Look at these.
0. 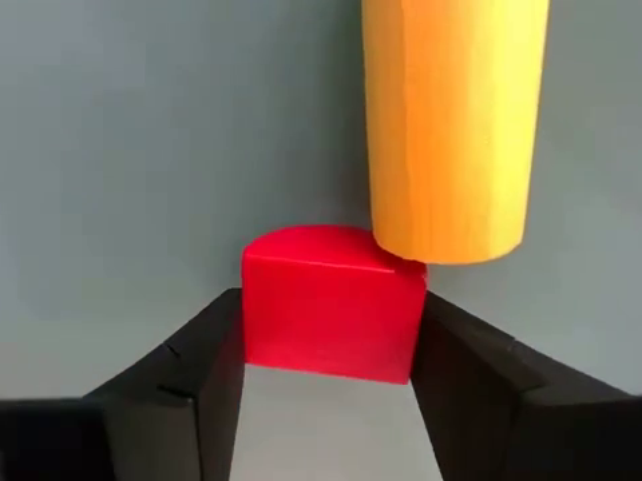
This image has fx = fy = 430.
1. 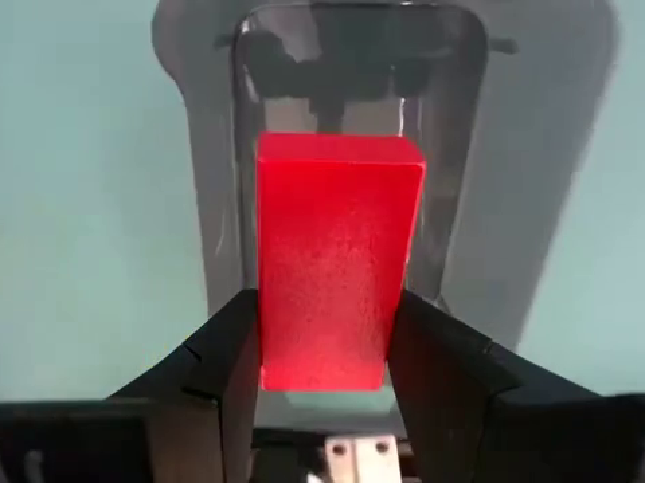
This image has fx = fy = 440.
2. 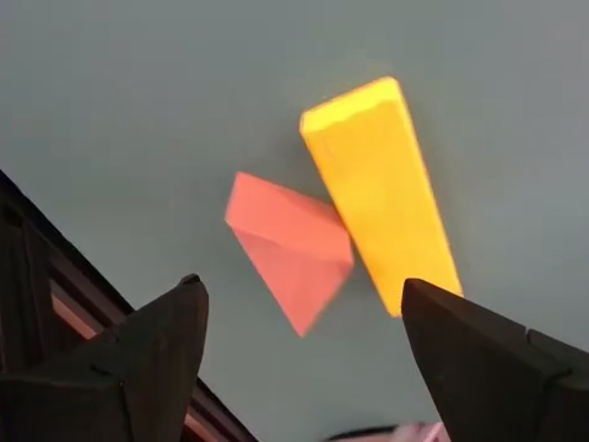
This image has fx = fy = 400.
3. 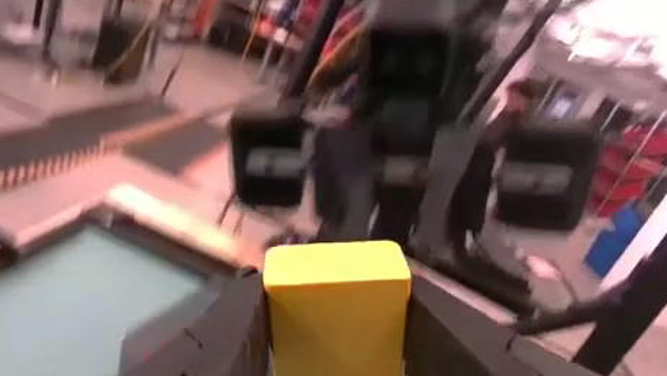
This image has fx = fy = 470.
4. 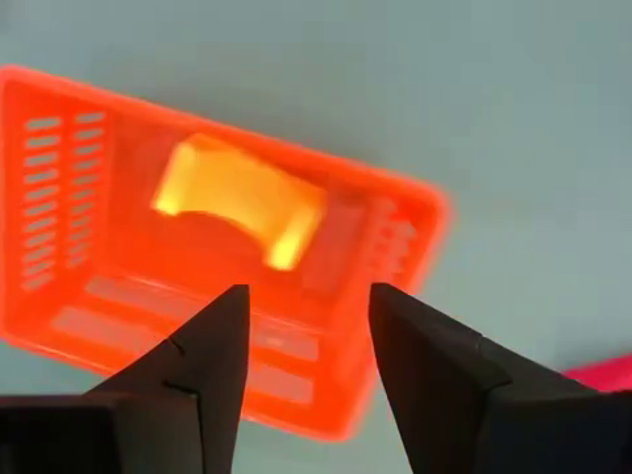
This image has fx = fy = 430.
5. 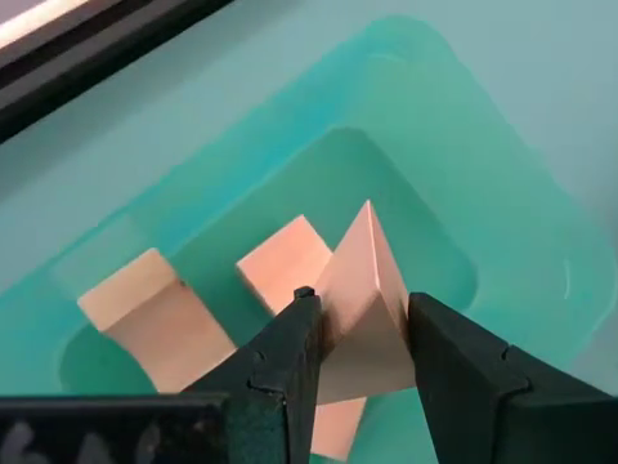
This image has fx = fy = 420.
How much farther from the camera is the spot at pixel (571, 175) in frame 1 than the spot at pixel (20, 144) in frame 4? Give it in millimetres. 92 mm.
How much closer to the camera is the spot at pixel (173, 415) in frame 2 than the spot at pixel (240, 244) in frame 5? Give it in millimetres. 103 mm.
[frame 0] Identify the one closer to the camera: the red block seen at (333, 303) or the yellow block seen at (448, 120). The yellow block.
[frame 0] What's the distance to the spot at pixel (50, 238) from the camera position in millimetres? 109 mm.
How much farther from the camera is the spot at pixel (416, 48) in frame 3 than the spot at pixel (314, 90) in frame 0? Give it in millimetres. 144 mm.
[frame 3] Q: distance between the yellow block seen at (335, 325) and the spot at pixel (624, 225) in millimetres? 5040 mm.
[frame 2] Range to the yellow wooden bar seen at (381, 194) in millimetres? 128 mm.
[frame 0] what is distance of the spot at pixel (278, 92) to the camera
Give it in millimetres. 95 mm.
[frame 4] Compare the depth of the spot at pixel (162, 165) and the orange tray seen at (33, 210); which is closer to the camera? The orange tray seen at (33, 210).
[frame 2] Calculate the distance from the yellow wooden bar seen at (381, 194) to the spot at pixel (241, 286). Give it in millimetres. 84 mm.
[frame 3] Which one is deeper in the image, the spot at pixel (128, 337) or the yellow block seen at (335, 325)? The spot at pixel (128, 337).
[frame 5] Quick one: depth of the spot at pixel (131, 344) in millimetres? 151 mm.
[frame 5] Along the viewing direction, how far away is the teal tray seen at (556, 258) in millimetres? 211 mm.
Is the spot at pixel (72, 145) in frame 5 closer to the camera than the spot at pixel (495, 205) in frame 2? No.
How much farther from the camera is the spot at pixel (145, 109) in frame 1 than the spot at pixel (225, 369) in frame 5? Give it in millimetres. 157 mm.
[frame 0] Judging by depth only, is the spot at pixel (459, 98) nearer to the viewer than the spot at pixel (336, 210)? Yes.
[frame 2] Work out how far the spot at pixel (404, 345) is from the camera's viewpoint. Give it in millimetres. 210 mm.
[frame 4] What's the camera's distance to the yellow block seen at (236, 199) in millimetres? 178 mm.
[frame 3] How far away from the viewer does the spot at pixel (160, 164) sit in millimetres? 3066 mm.
